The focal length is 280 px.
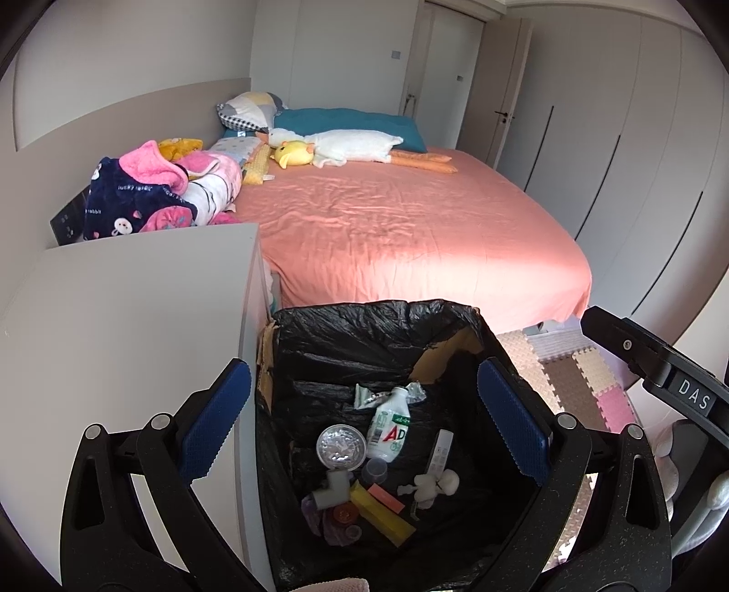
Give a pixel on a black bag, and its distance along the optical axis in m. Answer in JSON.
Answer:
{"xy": [378, 323], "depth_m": 0.415}

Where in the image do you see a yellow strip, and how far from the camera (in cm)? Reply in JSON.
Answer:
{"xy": [383, 515], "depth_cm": 33.4}

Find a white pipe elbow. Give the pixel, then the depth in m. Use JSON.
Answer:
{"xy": [331, 490], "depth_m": 0.334}

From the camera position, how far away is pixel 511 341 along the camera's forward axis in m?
1.244

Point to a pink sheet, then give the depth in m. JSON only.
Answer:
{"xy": [410, 227], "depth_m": 0.992}

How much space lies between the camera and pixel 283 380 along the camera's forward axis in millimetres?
422

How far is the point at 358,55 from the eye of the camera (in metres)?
2.031

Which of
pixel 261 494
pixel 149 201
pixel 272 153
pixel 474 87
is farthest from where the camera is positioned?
pixel 474 87

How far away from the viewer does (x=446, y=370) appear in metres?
0.511

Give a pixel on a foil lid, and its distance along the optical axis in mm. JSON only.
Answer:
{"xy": [342, 446], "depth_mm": 409}

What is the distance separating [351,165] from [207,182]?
903 millimetres

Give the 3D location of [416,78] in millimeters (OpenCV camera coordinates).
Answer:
(715, -2981, 3095)

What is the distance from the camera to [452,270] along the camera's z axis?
2.967 feet

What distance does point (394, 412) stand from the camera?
1.494 ft

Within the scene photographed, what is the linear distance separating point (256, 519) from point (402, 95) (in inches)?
126.63

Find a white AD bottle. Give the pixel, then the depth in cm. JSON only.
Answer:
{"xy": [390, 428], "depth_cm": 43.3}

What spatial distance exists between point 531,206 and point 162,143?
5.722 ft

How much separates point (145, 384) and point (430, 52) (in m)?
4.463

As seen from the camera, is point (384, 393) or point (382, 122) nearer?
point (384, 393)

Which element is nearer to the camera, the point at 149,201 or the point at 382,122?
the point at 149,201

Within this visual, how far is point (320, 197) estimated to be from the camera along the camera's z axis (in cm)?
106.6

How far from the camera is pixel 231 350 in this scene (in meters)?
0.221

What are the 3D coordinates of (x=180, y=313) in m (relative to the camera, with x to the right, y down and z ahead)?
(-0.186, 0.023, 0.237)
